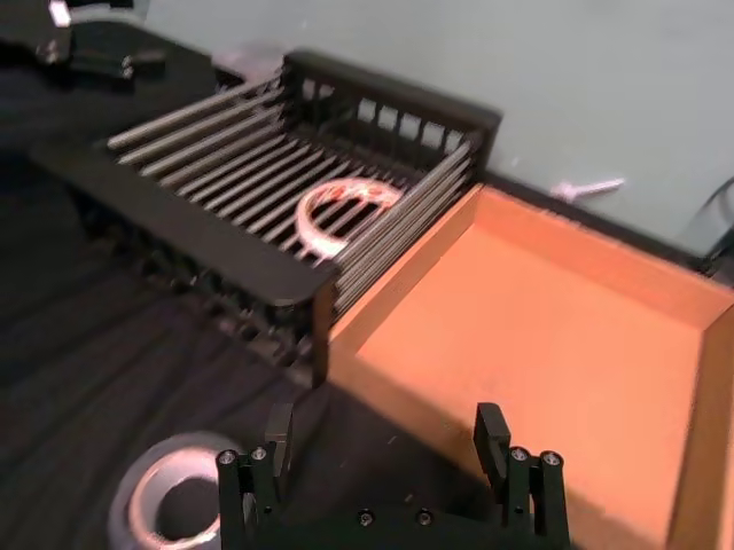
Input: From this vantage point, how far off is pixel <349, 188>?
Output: ~15.1 in
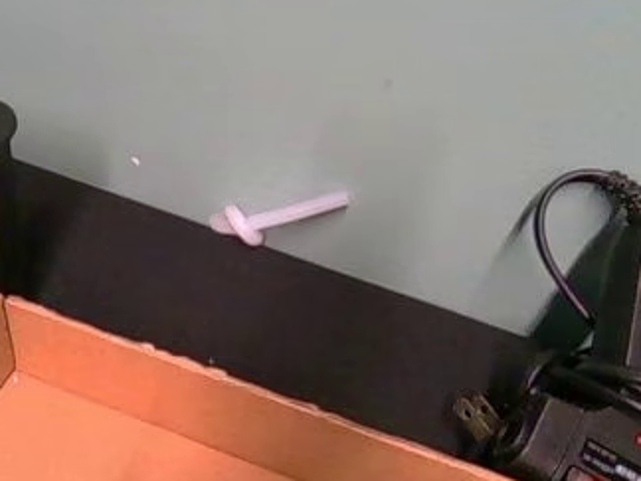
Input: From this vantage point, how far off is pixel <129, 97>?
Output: ~13.1 in
